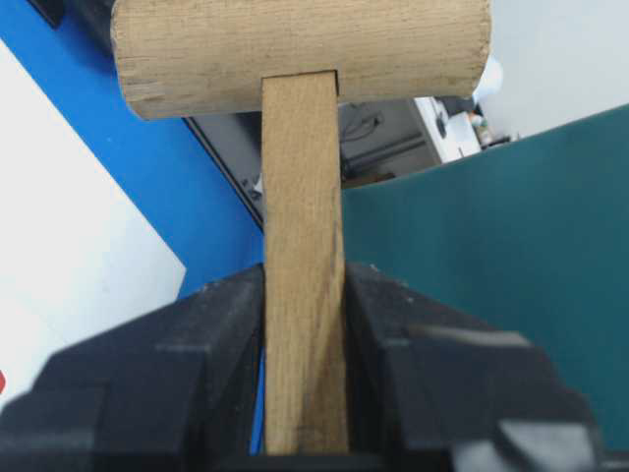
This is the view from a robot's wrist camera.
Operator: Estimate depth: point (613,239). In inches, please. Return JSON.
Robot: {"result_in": 19.0}
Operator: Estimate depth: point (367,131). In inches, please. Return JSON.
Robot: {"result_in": 66.2}
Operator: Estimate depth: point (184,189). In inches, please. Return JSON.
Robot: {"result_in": 22.8}
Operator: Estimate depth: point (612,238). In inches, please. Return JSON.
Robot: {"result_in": 19.0}
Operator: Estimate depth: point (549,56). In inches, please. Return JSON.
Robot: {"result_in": 64.5}
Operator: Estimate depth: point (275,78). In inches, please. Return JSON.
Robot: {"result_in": 5.9}
